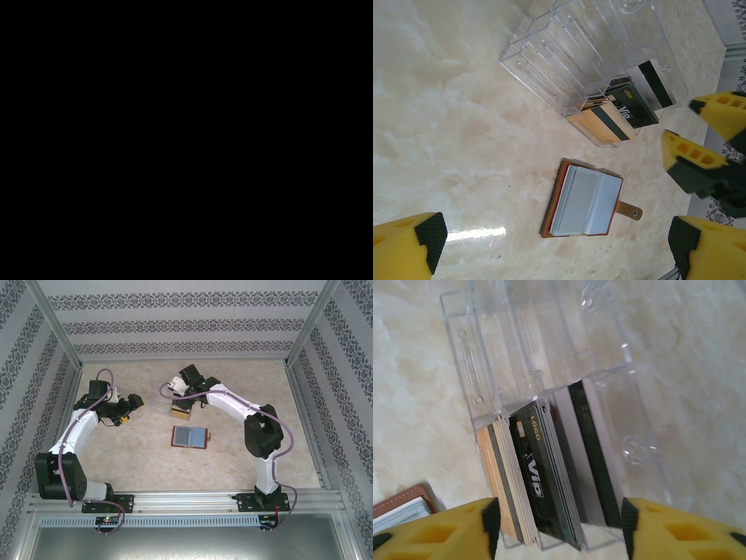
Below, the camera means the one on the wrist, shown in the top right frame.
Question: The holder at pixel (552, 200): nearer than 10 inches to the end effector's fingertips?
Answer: yes

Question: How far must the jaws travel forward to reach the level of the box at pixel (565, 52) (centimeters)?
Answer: 22.7

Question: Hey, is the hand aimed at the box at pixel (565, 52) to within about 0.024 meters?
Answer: no

